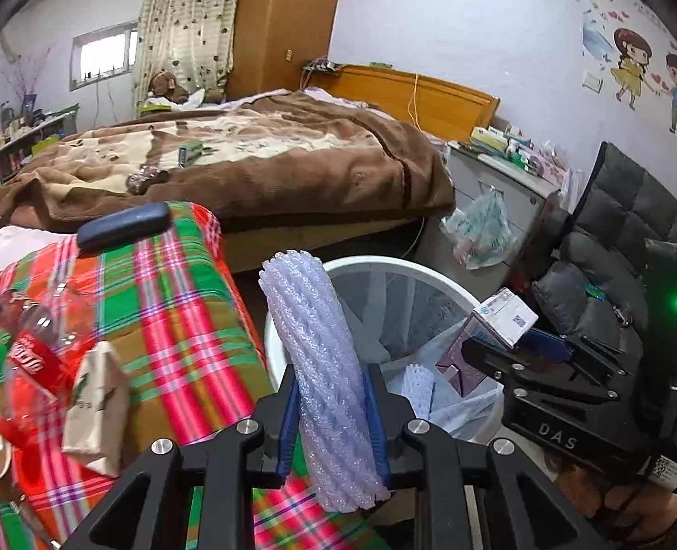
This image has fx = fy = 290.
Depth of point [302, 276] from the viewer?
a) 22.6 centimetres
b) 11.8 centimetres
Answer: b
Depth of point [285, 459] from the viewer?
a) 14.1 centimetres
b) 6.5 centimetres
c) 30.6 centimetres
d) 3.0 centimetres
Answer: b
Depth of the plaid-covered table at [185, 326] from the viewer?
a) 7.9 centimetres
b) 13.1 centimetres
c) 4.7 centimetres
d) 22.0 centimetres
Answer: d
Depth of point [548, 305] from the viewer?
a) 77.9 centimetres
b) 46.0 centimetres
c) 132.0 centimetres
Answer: b
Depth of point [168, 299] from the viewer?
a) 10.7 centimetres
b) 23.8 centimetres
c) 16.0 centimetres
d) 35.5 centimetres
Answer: b
